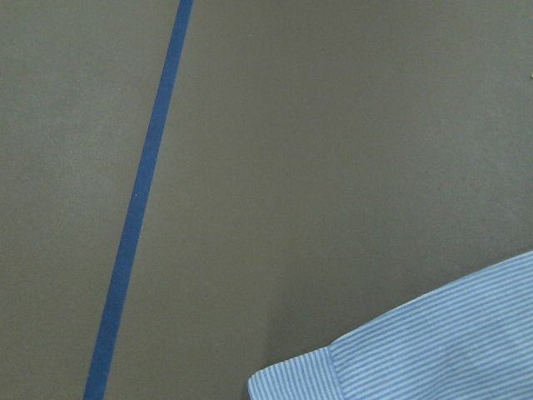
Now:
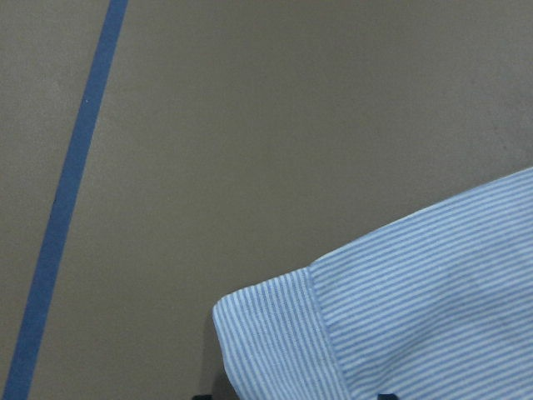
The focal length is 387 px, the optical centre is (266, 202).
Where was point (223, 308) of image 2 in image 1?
[257, 383]
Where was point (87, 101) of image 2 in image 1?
[137, 193]
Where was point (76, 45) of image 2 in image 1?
[126, 142]
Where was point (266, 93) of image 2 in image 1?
[290, 188]
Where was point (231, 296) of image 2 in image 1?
[264, 371]
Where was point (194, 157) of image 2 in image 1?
[229, 244]
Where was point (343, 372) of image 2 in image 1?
out of view
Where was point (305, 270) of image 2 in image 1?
[326, 349]
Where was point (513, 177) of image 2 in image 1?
[499, 266]
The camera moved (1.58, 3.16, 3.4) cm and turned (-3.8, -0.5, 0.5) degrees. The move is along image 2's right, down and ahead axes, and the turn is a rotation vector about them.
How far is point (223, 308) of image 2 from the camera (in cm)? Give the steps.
Match in image 1: (257, 383)
Lens distortion: small
With the camera's turn undone = (257, 383) rotated by (3.8, 0.5, -0.5) degrees = (262, 353)
Shift in y = 353 - 308 = 45 px
Pixels from centre = 353 - 202 = 151 px
Depth = (focal length * move down - pixels from centre * move ahead) / shift = (387 * 3.16 - 151 * 3.4) / 45 = (1222.92 - 513.4) / 45 = 709.52 / 45 = 15.8 cm
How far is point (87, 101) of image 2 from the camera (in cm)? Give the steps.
Match in image 1: (137, 193)
Lens distortion: small
With the camera's turn undone = (137, 193) rotated by (3.8, 0.5, -0.5) degrees = (140, 168)
Shift in y = 168 - 101 = 67 px
Pixels from centre = 168 - 202 = -34 px
Depth = (focal length * move down - pixels from centre * move ahead) / shift = (387 * 3.16 - (-34) * 3.4) / 67 = (1222.92 - (-115.6)) / 67 = 1338.52 / 67 = 20.0 cm
